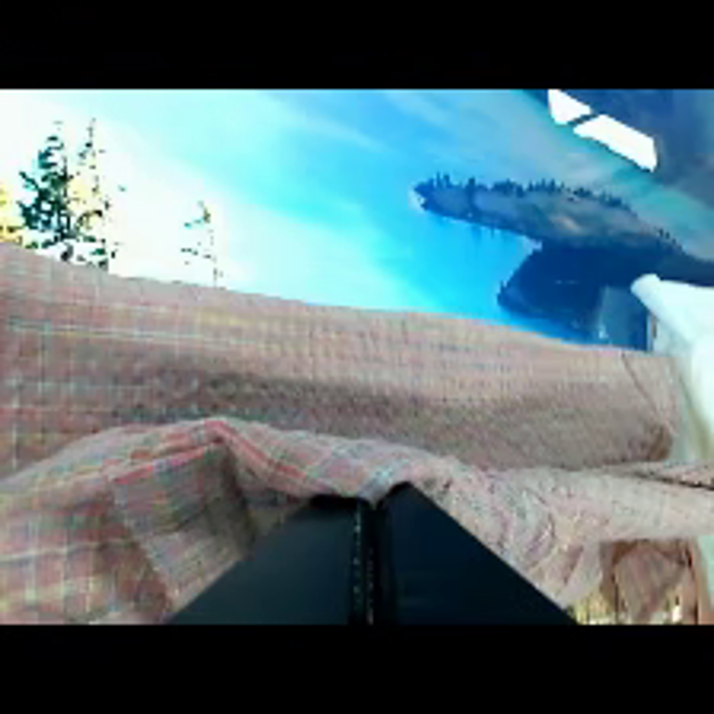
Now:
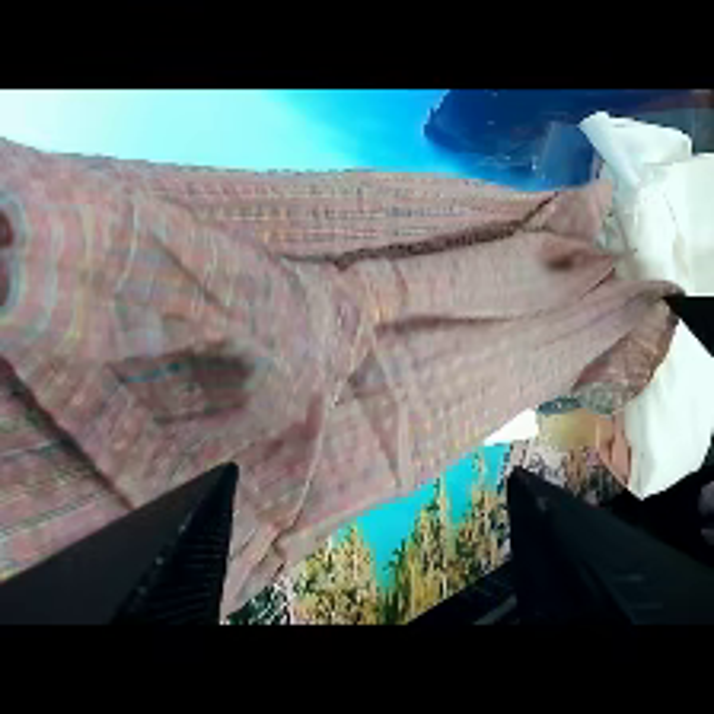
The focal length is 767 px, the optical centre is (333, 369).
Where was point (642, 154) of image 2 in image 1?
[697, 315]
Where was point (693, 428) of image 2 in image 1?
out of view
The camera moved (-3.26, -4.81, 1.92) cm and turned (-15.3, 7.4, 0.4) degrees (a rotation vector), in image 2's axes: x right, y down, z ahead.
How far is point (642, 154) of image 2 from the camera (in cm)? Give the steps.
Match in image 1: (697, 315)
Lens distortion: small
Without the rotation = (697, 315) rotated by (15.3, -7.4, -0.4) degrees = (597, 106)
Disparity in y = 106 - 154 = -48 px
Pixels from centre = 106 - 369 = -263 px
Depth = (focal length * move down - pixels from centre * move ahead) / disparity = (767 * (-4.81) - (-263) * 1.92) / (-48) = (-3689.27 - (-504.96)) / (-48) = -3184.31 / (-48) = 66.3 cm
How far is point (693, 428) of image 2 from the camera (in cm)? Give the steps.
Match in image 1: out of view, so can't triangulate
Depth ≈ 70.9 cm
